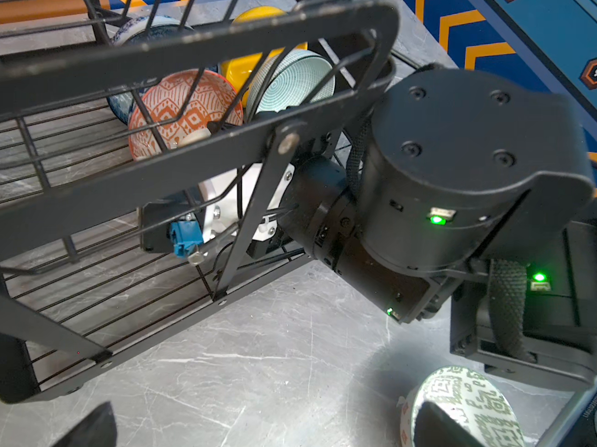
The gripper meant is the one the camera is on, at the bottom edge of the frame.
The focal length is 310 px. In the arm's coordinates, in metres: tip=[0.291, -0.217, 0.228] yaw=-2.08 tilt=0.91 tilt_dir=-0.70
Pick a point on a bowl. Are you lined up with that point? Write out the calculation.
Bowl: pixel (160, 104)
Where the gripper would land if it went straight down: (209, 404)
Error right in the image ≈ -0.072 m
Error up in the image ≈ 0.260 m
Image right, in the arm's axes = (cos(yaw), sin(yaw)) = (cos(-2.08), sin(-2.08)) = (-0.487, -0.873)
Image up, in the arm's axes = (-sin(yaw), cos(yaw)) = (0.873, -0.487)
Move = error right × image right + error up × image up = -0.072 × (-0.487, -0.873) + 0.260 × (0.873, -0.487) = (0.262, -0.064) m
Target = tip + move = (0.291, -0.217) + (0.262, -0.064) = (0.553, -0.281) m
Length of the move = √(0.262² + (-0.064)²) = 0.270 m
Lined up (within 0.02 m)? 0.270 ≥ 0.02, so no
